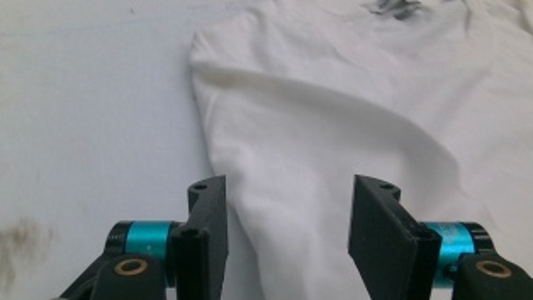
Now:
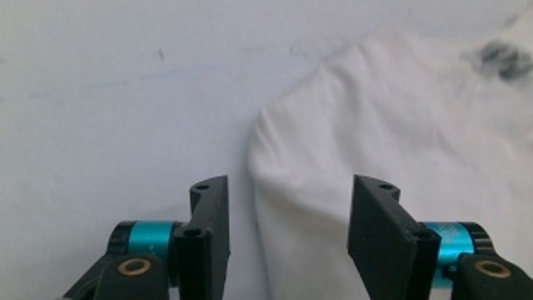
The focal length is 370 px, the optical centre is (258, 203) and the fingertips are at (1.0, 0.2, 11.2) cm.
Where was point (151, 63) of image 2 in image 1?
[126, 15]
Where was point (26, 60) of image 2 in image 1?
[43, 15]
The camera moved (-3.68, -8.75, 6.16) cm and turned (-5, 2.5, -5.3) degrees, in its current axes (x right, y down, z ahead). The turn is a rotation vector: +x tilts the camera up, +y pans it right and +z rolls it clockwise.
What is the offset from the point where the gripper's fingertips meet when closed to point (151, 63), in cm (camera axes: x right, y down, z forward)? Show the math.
Same point in image 1: (126, 15)
Lens distortion: small
With the camera's turn undone = (126, 15) rotated by (5, -2.5, 5.3) degrees = (121, -44)
Parallax in y = -44 − 63 = -107 px
Pixels from centre = -44 − 203 = -247 px
Depth = (focal length × move down − pixels from centre × move ahead) / parallax = (370 × (-8.75) − (-247) × 6.16) / (-107) = (-3237.5 − (-1521.52)) / (-107) = -1715.98 / (-107) = 16.0 cm
Right of the camera = (x − centre x) × depth / focal length = (151 − 258) × 16.0 / 370 = -4.6 cm
Down from the camera = (y − centre y) × depth / focal length = (63 − 203) × 16.0 / 370 = -6.1 cm
Offset = (right, down, depth) − fingertips = (-4.6, -6.1, 16.0) − (1.0, 0.2, 11.2) = (-5.6, -6.3, 4.8) cm
Between the fingers? no
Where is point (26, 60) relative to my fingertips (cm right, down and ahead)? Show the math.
Same point in image 1: (43, 15)
Lens distortion: small
With the camera's turn undone = (43, 15) rotated by (5, -2.5, 5.3) degrees = (30, -55)
Parallax in y = -55 − 60 = -115 px
Pixels from centre = -55 − 203 = -258 px
Depth = (focal length × move down − pixels from centre × move ahead) / parallax = (370 × (-8.75) − (-258) × 6.16) / (-115) = (-3237.5 − (-1589.28)) / (-115) = -1648.22 / (-115) = 14.3 cm
Right of the camera ≈ -9.1 cm
Down from the camera ≈ -5.6 cm
Offset = (right, down, depth) − fingertips = (-9.1, -5.6, 14.3) − (1.0, 0.2, 11.2) = (-10.1, -5.8, 3.1) cm
Between the fingers? no
